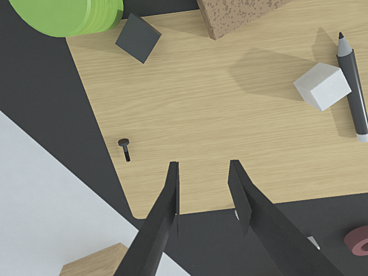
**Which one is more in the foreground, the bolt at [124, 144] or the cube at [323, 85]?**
The cube.

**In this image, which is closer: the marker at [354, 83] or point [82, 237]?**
The marker at [354, 83].

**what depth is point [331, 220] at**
About 32.2 cm.

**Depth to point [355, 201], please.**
About 30.2 cm.

